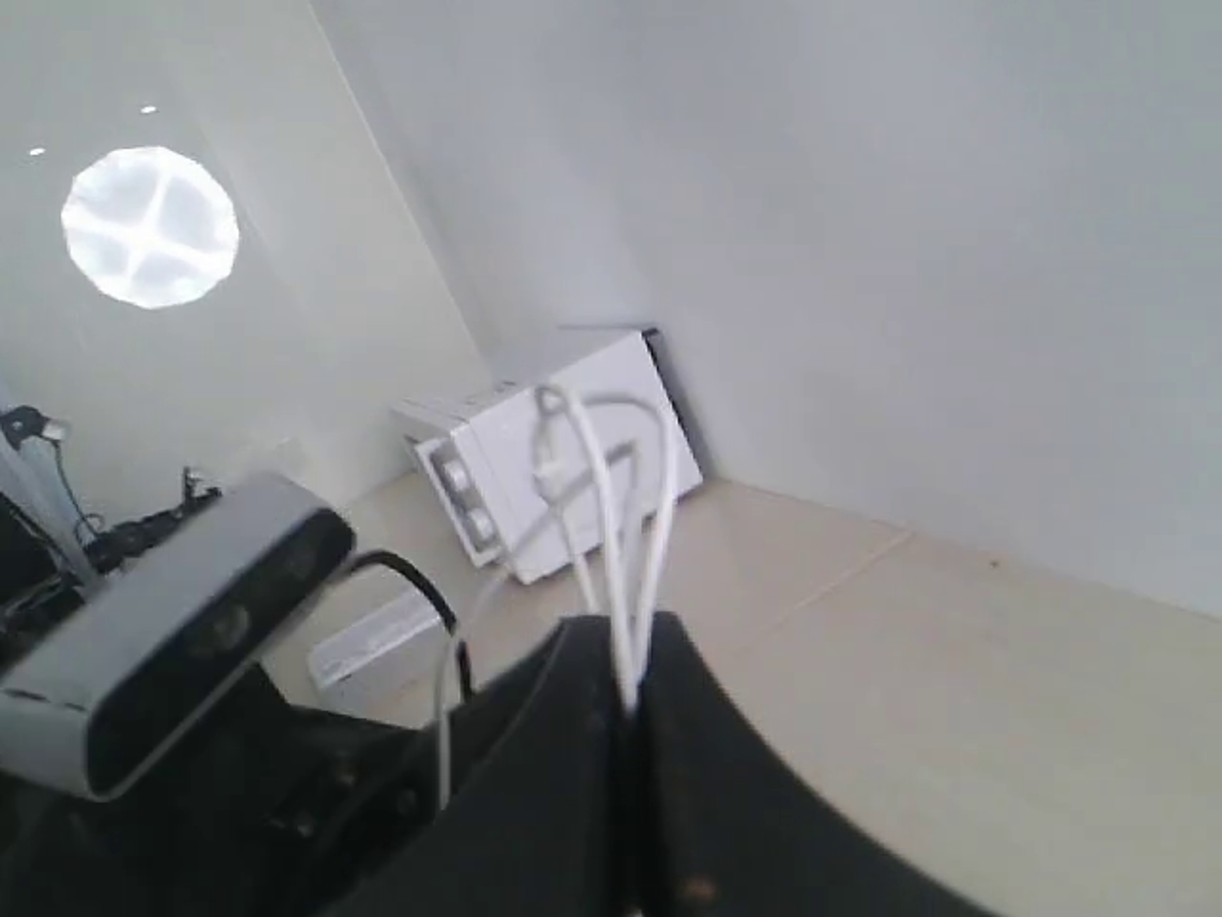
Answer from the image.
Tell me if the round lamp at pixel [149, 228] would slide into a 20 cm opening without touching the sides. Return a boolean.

false

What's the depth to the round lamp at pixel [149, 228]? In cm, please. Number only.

196

